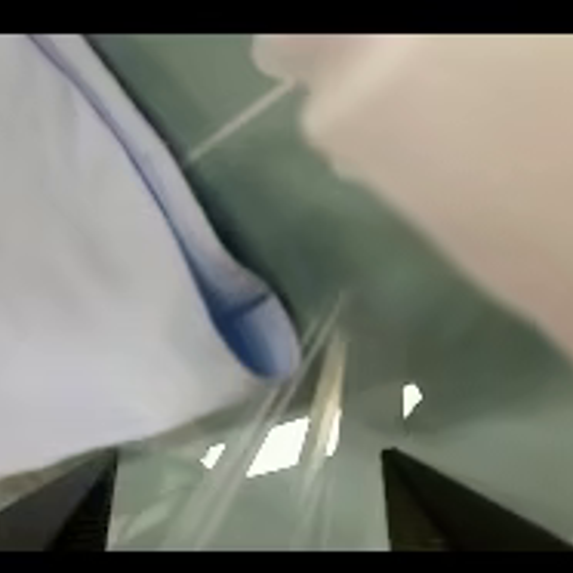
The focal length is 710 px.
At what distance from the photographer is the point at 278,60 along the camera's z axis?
14.6cm

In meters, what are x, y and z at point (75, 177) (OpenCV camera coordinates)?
(-0.054, -0.028, 0.181)

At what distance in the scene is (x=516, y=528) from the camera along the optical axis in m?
0.14

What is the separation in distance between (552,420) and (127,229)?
11.6 cm

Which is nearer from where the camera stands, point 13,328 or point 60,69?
point 60,69

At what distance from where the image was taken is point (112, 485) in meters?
0.18

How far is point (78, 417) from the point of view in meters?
0.24

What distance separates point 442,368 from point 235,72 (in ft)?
0.28

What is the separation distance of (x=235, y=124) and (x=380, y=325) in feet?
0.19

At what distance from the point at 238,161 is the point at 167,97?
0.02m

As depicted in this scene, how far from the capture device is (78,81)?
0.540ft

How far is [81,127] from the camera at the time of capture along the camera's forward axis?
17.2 centimetres

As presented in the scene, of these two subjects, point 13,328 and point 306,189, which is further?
point 13,328

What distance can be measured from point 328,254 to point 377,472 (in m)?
0.07

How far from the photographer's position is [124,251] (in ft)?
0.62

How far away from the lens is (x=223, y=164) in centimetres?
16.4

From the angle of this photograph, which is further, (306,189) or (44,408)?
(44,408)

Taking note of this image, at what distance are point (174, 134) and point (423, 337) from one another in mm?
76

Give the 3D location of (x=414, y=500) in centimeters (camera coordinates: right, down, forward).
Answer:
(3.1, 5.1, 16.8)

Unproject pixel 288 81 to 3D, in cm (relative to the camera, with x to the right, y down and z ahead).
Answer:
(0.0, -4.2, 14.7)

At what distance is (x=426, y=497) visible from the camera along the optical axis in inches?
6.38
